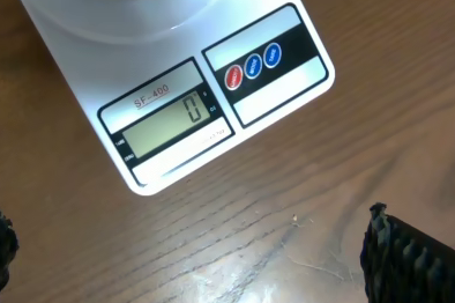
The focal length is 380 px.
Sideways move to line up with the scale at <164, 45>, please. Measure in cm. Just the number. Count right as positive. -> -1.6
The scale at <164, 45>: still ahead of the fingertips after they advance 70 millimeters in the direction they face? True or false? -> True.
